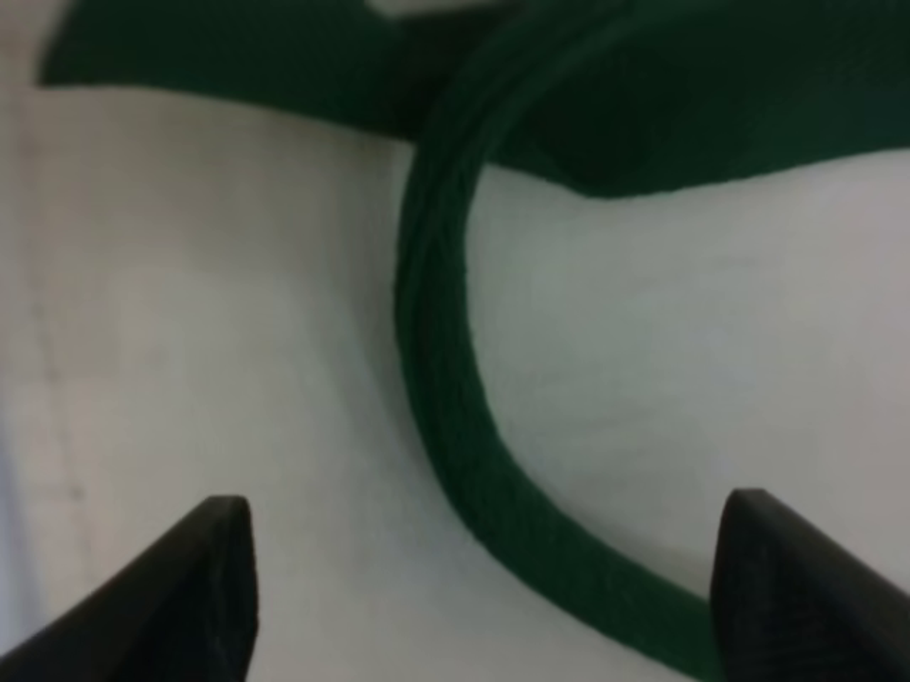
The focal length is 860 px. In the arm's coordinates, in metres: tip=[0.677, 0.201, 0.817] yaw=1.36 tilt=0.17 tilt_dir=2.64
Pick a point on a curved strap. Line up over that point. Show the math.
Curved strap: pixel (457, 411)
Spot straight below the gripper: (462, 410)
Error right in the picture ≈ -0.001 m
Error up in the picture ≈ 0.000 m
Picture right, in the arm's axes = (cos(yaw), sin(yaw)) = (cos(1.36), sin(1.36)) = (0.209, 0.978)
Picture up, in the arm's axes = (-sin(yaw), cos(yaw)) = (-0.978, 0.209)
Move = error right × picture right + error up × picture up = -0.001 × (0.209, 0.978) + 0.000 × (-0.978, 0.209) = (0.000, -0.001) m
New position = tip + move = (0.677, 0.201) + (0.000, -0.001) = (0.677, 0.200) m
Length of the move = √(0.000² + (-0.001)²) = 0.001 m
Lined up before the move (within 0.02 m)? 0.001 < 0.02, so yes
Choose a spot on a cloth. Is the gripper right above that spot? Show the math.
Cloth: pixel (434, 320)
Spot straight below the gripper: (462, 410)
Error right in the picture ≈ -0.006 m
Error up in the picture ≈ 0.020 m
Picture right, in the arm's axes = (cos(yaw), sin(yaw)) = (cos(1.36), sin(1.36)) = (0.209, 0.978)
Picture up, in the arm's axes = (-sin(yaw), cos(yaw)) = (-0.978, 0.209)
Move = error right × picture right + error up × picture up = -0.006 × (0.209, 0.978) + 0.020 × (-0.978, 0.209) = (-0.021, -0.002) m
New position = tip + move = (0.677, 0.201) + (-0.021, -0.002) = (0.656, 0.199) m
Length of the move = √((-0.021)² + (-0.002)²) = 0.021 m
Lined up (within 0.02 m)? 0.021 ≥ 0.02, so no
